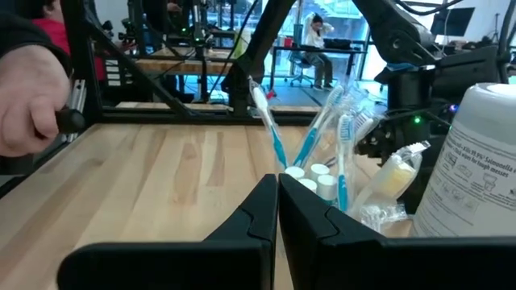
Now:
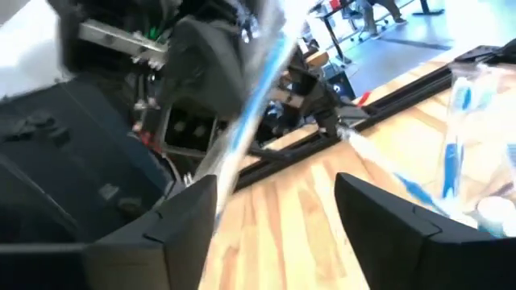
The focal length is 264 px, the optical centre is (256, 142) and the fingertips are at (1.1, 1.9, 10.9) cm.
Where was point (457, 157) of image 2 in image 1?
[314, 140]
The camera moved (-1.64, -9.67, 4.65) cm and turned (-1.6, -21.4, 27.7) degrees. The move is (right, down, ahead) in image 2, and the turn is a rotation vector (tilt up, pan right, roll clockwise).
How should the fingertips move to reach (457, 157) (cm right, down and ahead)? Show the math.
Same point in image 1: (314, 140)
Lens distortion: small
Without the rotation = (314, 140) rotated by (1.6, 21.4, -27.7) degrees = (417, 74)
Parallax in y = 74 - 157 = -83 px
Pixels from centre = 74 - 142 = -68 px
Depth = (focal length * move down - pixels from centre * move ahead) / parallax = (264 * (-9.67) - (-68) * 4.65) / (-83) = (-2552.88 - (-316.2)) / (-83) = -2236.68 / (-83) = 26.9 cm
Right of the camera ≈ 20.8 cm
Down from the camera ≈ 1.5 cm
Offset = (right, down, depth) - fingertips = (20.8, 1.5, 26.9) - (1.1, 1.9, 10.9) = (19.7, -0.4, 16.0) cm
If I closed now, would that point be between the fingertips? no
